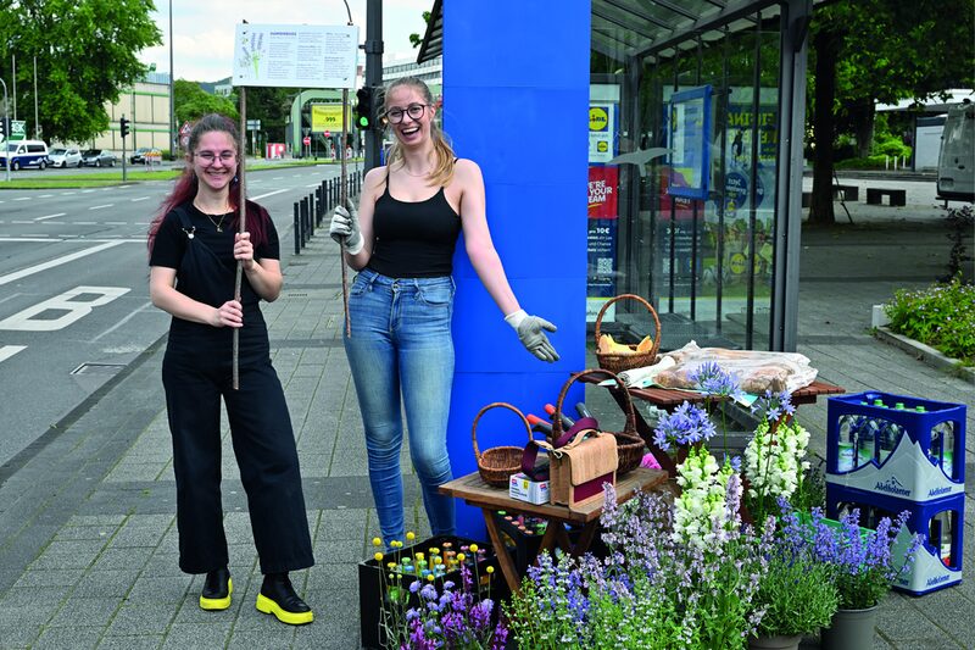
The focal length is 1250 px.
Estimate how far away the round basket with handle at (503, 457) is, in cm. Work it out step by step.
Opposite edges: (501, 402), (501, 488)
True span ≈ 30.7 cm
Span in the image = 488 - 402 = 86 px
Depth = focal length · true span / span in the image = 1250 · 30.7 / 86 = 446.2 cm
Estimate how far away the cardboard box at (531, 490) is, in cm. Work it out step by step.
Opposite edges: (508, 483), (549, 494)
True span ≈ 13.7 cm
Span in the image = √((549 - 508)² + (494 - 483)²) = 42 px
Depth = focal length · true span / span in the image = 1250 · 13.7 / 42 = 407.7 cm
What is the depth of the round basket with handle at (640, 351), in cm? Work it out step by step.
Opposite edges: (627, 293), (627, 370)
True span ≈ 31.7 cm
Span in the image = 370 - 293 = 77 px
Depth = focal length · true span / span in the image = 1250 · 31.7 / 77 = 514.6 cm
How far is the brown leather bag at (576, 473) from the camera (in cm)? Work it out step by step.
Opposite edges: (548, 475), (619, 460)
True span ≈ 23.1 cm
Span in the image = √((619 - 548)² + (475 - 460)²) = 73 px
Depth = focal length · true span / span in the image = 1250 · 23.1 / 73 = 395.5 cm
